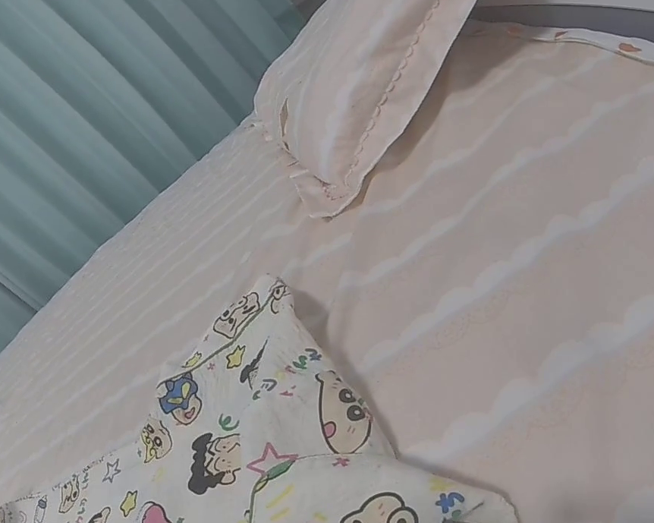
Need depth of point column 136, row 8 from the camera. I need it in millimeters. approx. 1194 mm
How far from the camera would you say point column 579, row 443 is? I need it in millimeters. approx. 150 mm
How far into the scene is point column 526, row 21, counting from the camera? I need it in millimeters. approx. 489 mm
